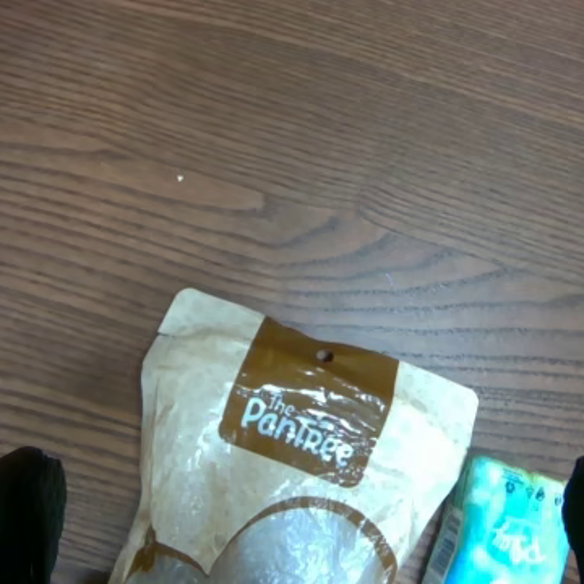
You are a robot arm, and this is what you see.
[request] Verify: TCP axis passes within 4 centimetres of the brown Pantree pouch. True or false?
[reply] false
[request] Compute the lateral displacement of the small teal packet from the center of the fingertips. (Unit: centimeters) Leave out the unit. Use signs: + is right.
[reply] +8.4
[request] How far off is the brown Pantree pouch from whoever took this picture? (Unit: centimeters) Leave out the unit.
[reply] 22.9
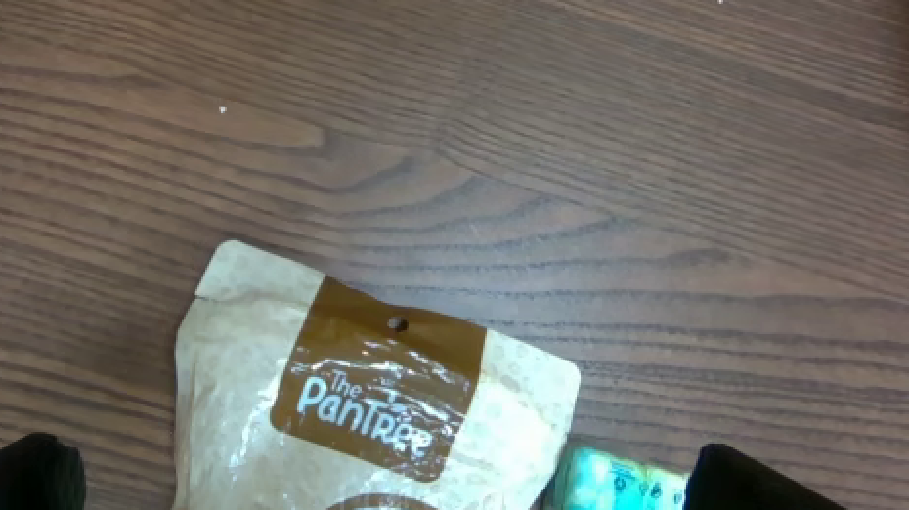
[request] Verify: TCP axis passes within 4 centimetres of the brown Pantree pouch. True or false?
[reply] false
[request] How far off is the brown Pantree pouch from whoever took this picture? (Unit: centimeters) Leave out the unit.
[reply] 23.0
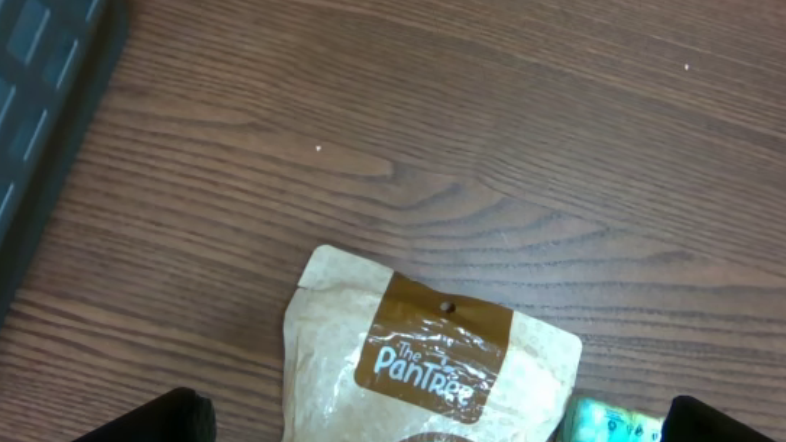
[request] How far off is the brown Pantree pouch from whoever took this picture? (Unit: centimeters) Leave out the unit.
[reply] 23.0
